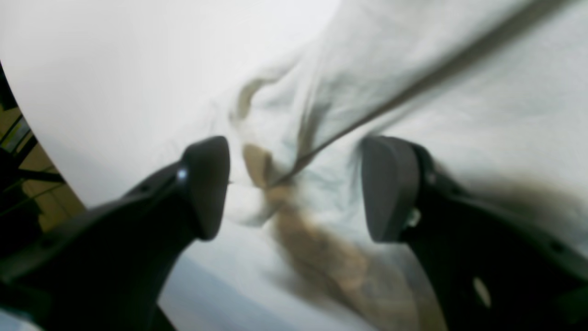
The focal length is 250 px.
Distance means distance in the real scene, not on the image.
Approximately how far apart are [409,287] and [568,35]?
12.3cm

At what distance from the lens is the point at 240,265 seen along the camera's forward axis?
0.178 metres

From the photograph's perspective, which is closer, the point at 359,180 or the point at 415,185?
the point at 415,185

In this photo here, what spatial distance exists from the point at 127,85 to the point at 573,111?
0.678ft

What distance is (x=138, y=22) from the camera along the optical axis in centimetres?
12.6

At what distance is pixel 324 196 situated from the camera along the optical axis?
11.7 centimetres

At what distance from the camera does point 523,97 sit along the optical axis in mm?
87

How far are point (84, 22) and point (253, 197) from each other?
14.0 cm

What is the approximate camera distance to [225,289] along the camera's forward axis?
0.642 ft

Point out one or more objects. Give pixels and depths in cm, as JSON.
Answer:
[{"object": "t-shirt", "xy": [460, 105], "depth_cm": 9.7}]

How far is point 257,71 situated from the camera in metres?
0.112

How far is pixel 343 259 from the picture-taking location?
139 mm

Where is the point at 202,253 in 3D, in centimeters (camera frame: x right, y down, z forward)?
(-7.2, 6.4, 18.8)

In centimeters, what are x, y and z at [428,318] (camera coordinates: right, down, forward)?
(7.1, 8.3, 13.6)

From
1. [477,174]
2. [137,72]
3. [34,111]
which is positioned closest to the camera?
[477,174]

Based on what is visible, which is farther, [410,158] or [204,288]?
[204,288]

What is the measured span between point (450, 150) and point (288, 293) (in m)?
0.135

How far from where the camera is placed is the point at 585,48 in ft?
0.248
